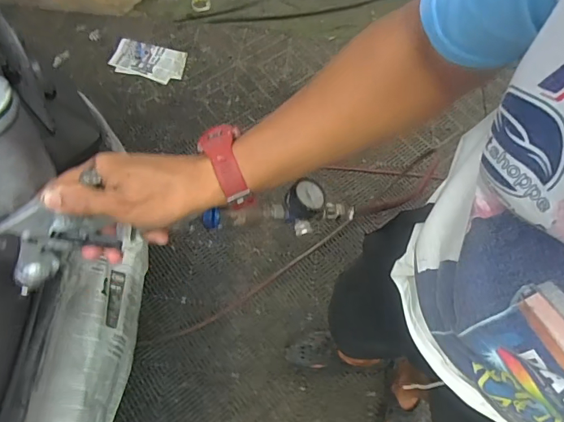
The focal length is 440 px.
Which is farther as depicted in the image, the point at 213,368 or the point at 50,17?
the point at 50,17

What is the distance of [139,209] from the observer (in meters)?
0.371

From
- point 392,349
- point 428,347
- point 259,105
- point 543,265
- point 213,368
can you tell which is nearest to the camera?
point 543,265

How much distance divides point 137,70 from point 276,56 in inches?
23.03

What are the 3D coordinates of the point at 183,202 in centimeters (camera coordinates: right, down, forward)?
(-8.5, -0.8, 38.0)

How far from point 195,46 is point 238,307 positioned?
114.4cm

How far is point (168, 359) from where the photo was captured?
1318 mm

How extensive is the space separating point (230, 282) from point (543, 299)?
3.822ft

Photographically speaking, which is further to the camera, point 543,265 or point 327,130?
point 327,130

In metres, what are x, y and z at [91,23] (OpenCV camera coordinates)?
(-0.818, -0.806, 1.905)

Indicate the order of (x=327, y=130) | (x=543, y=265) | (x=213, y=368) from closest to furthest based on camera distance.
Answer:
1. (x=543, y=265)
2. (x=327, y=130)
3. (x=213, y=368)

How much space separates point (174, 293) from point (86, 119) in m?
0.587

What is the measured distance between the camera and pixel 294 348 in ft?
4.273

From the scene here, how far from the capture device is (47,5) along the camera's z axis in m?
1.979

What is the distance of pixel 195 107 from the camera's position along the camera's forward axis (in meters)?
1.812

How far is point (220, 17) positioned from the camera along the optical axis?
2.052 meters

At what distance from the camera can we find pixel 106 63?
1.806m

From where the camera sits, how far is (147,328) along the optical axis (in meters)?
1.338

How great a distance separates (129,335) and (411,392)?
0.766m

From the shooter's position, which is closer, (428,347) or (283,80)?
(428,347)

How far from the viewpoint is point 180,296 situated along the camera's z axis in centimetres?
137.5

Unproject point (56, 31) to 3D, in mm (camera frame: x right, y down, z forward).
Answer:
(-1002, -798, 1970)

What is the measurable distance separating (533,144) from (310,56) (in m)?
1.759
